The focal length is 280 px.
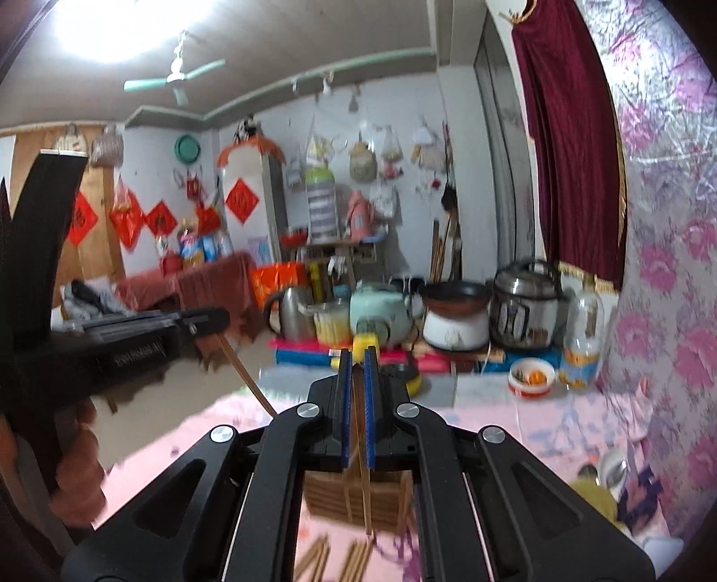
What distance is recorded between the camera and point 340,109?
2.156 meters

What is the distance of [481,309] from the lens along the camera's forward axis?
0.789 meters

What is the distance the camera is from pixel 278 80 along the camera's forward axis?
71.31 inches

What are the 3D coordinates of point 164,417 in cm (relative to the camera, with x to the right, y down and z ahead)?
(-115.5, 77.6, 119.4)

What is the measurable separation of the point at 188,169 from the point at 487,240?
301.8cm

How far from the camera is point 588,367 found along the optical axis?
1.495ft

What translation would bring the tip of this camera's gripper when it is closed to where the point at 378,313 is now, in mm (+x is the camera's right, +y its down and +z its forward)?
(60, 50, 754)

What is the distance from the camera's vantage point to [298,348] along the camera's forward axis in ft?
3.353

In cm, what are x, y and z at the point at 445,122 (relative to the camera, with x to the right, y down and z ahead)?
(71.2, -136.5, 192.5)

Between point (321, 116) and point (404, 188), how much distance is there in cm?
105.8

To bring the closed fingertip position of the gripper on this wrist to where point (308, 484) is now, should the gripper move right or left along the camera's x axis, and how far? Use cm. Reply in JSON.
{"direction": "left", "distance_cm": 6.9}

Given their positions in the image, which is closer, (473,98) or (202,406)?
(202,406)

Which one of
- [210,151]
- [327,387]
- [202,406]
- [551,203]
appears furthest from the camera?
[210,151]

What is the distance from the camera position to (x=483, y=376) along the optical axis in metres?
0.675

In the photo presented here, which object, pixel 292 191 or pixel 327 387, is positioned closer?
pixel 327 387

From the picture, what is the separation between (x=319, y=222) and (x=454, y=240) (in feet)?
3.614

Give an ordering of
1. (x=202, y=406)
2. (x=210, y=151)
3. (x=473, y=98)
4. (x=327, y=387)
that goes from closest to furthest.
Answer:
1. (x=327, y=387)
2. (x=202, y=406)
3. (x=473, y=98)
4. (x=210, y=151)

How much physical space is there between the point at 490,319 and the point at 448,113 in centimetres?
175.5

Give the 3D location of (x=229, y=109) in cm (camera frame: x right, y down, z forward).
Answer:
(-129.0, -175.6, 209.7)

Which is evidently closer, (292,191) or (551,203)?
(551,203)

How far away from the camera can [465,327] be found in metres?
0.786

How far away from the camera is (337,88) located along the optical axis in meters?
2.097

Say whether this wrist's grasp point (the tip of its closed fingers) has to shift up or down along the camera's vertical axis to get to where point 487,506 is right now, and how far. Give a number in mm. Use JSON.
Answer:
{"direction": "down", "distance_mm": 19}

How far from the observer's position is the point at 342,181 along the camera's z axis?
234.5cm

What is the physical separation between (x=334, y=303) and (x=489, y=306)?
1.801 ft

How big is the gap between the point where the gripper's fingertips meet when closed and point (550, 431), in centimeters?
51.8

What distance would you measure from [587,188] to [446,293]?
583mm
